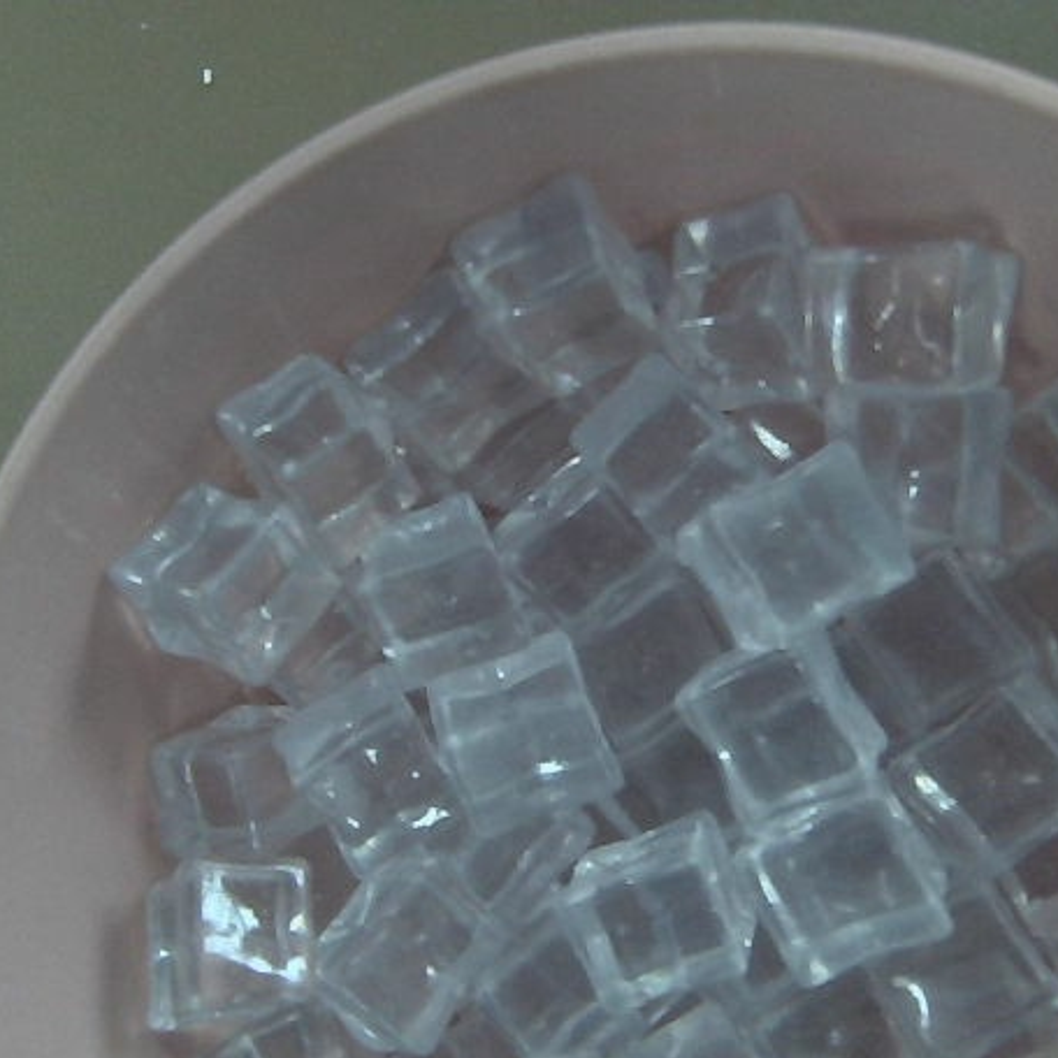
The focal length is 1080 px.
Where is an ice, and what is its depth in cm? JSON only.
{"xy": [230, 922], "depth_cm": 16.8}
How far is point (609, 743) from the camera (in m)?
0.17
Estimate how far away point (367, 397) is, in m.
0.17
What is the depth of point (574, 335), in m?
0.17
